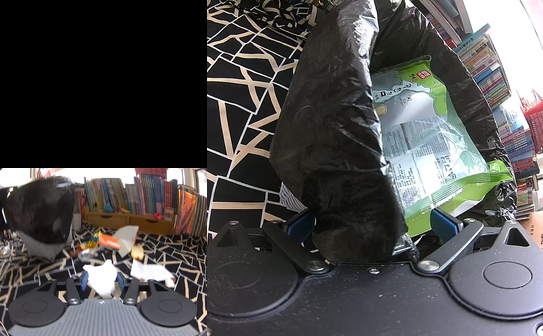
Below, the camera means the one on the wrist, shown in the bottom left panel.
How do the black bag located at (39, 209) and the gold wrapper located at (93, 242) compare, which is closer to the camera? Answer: The black bag.
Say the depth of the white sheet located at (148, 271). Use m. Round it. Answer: 0.21 metres.
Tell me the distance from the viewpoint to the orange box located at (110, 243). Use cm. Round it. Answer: 31 centimetres.
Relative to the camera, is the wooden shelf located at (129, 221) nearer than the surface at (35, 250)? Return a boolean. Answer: False
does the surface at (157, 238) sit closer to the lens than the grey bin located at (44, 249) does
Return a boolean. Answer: False
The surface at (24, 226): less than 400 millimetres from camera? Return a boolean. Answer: True
